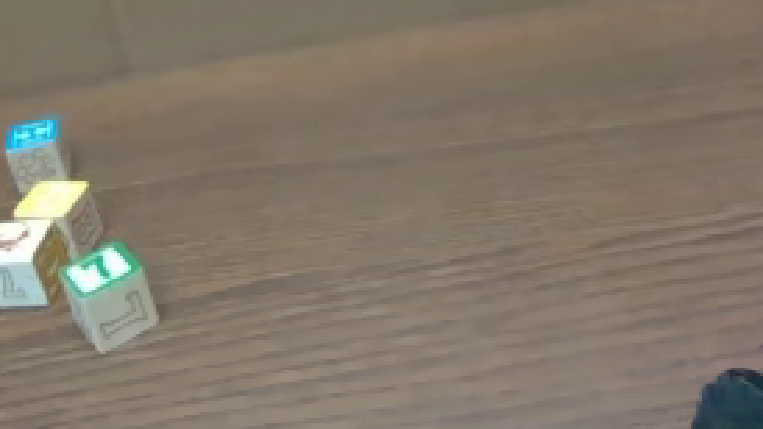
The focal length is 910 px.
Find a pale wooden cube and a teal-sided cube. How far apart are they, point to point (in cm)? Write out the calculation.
Pale wooden cube: at (23, 254), depth ≈ 41.5 cm
Teal-sided cube: at (101, 279), depth ≈ 38.3 cm
Gap across the image ≈ 4.2 cm
Depth gap = 41.5 - 38.3 = 3.2 cm
Distance = √(gap across the image² + depth gap²) = √(4.2² + 3.2²) = 5.3 cm
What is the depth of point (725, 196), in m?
0.40
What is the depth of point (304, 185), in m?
0.48
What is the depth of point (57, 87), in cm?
66.7
